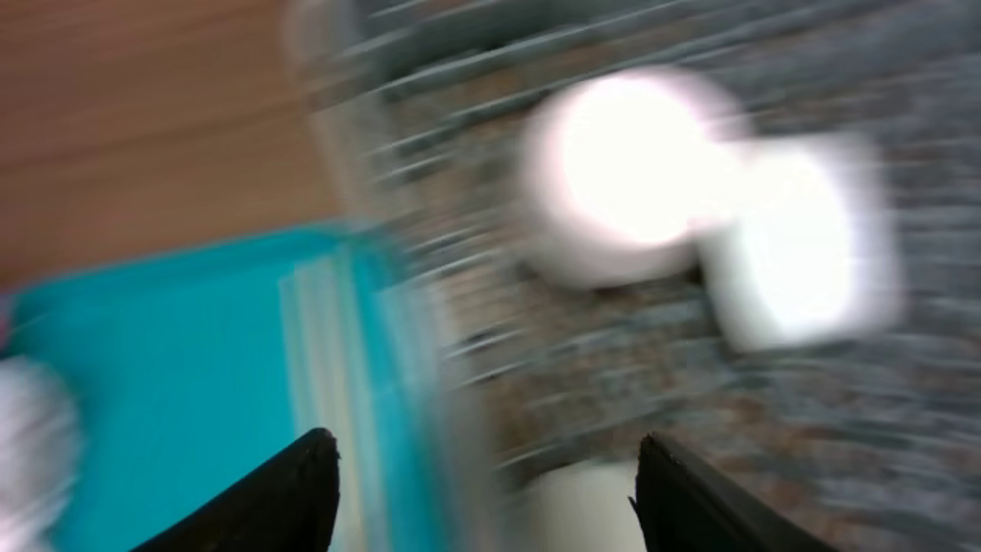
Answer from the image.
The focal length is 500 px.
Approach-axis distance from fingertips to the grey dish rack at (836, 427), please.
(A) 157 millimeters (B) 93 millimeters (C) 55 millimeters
(A)

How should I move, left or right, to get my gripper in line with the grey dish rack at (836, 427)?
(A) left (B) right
(B)

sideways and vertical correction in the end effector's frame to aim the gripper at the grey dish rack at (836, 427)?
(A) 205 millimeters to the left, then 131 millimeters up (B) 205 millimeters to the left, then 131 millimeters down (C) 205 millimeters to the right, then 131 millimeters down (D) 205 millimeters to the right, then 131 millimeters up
(C)

